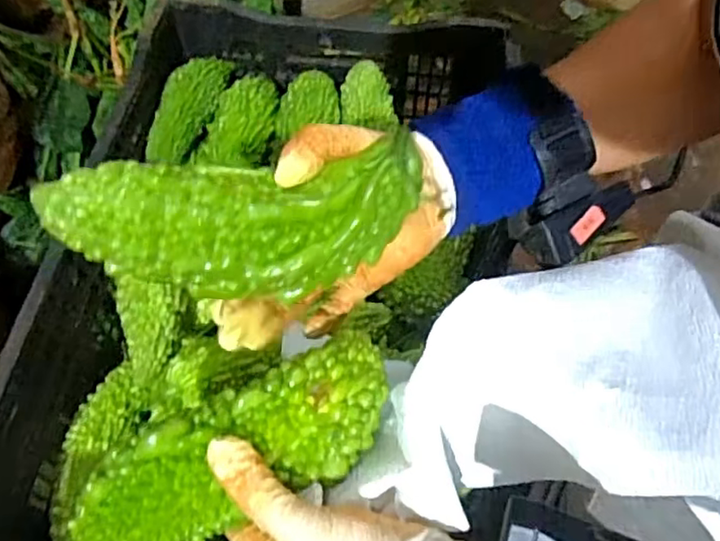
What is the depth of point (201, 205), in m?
0.270
